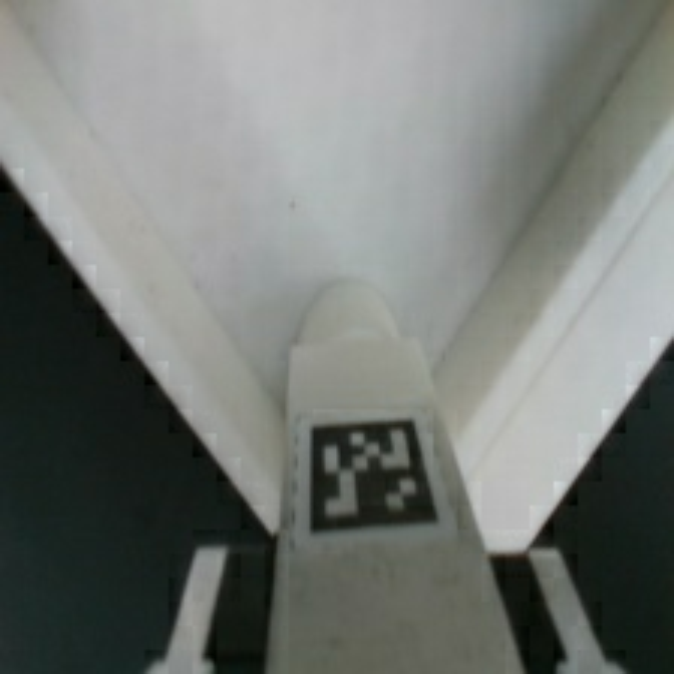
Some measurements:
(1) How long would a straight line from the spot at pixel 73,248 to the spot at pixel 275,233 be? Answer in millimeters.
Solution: 50 millimetres
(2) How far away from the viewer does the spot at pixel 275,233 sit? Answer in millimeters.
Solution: 135 millimetres
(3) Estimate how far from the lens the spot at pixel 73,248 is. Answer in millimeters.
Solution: 106 millimetres
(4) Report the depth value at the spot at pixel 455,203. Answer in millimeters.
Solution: 137 millimetres
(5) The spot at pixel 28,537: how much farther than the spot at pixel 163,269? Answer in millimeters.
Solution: 25 millimetres
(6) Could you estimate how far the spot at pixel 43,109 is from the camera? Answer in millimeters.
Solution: 112 millimetres
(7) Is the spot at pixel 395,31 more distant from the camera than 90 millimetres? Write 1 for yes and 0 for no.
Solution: 1
